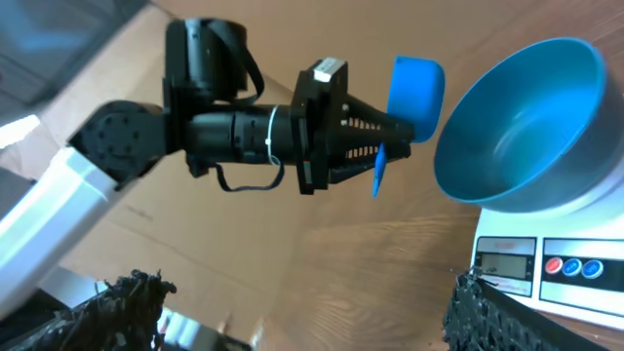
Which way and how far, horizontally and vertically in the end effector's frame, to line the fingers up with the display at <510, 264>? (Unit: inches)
7.6 in to the right; 5.2 in down
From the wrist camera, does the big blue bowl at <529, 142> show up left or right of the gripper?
right
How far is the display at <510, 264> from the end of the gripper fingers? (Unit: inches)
11.3 in
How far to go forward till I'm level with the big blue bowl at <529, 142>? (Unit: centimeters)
24.1 cm
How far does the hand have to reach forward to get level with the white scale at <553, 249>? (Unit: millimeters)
150 mm
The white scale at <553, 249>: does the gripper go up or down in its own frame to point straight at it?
down
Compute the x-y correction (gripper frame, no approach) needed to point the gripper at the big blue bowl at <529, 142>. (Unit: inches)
9.0 in to the right; 1.4 in down
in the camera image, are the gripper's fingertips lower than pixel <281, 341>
no
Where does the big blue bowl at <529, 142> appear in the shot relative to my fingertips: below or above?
above
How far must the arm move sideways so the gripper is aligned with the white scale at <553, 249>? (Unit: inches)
8.3 in to the right
